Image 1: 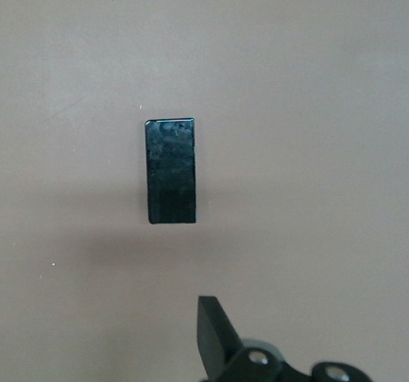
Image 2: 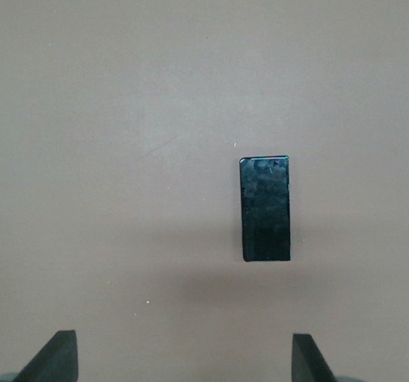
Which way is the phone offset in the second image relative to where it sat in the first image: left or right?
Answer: right
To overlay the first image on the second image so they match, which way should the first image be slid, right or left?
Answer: right
